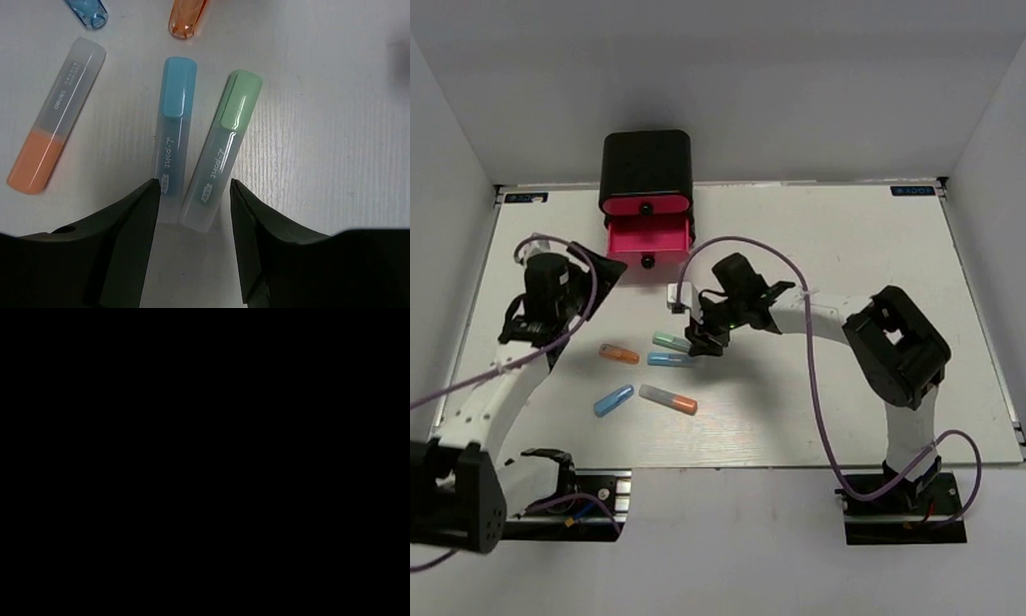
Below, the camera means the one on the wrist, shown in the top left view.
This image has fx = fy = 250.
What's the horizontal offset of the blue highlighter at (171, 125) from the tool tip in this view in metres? 0.017 meters left
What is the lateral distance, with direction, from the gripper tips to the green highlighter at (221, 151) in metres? 0.018 meters right
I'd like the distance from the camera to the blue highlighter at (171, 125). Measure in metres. 0.172 meters
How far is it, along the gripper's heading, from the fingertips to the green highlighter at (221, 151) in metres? 0.035 meters
